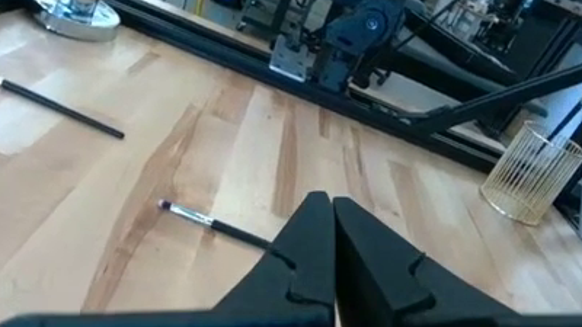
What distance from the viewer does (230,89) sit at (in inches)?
21.64

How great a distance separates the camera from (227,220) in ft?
1.128

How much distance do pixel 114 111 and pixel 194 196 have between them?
12.0 centimetres

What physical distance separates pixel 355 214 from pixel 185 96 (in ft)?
1.365

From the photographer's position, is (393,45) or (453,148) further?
(393,45)

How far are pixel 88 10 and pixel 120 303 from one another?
380mm

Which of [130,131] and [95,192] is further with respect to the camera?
[130,131]

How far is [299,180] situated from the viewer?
17.14 inches

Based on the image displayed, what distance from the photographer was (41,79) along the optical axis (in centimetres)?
40.0

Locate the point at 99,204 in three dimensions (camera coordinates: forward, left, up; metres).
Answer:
(0.305, 0.123, -0.026)

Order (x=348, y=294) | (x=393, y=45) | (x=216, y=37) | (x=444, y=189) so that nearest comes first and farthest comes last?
(x=348, y=294), (x=444, y=189), (x=216, y=37), (x=393, y=45)

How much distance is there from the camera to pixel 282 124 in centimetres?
52.5

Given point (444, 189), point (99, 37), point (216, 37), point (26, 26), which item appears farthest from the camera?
point (216, 37)

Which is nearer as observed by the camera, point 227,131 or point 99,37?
point 227,131

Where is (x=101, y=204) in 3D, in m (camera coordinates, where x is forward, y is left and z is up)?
(0.306, 0.122, -0.026)

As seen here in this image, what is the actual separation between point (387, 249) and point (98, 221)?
253 mm

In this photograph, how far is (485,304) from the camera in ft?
0.203

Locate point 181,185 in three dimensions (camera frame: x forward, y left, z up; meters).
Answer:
(0.357, 0.083, -0.016)

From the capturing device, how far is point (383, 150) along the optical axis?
58.1 centimetres

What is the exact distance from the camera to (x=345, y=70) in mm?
606

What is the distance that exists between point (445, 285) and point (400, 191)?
44.4 centimetres

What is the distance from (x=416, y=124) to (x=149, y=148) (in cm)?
38.7

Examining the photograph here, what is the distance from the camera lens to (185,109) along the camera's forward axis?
0.463 metres
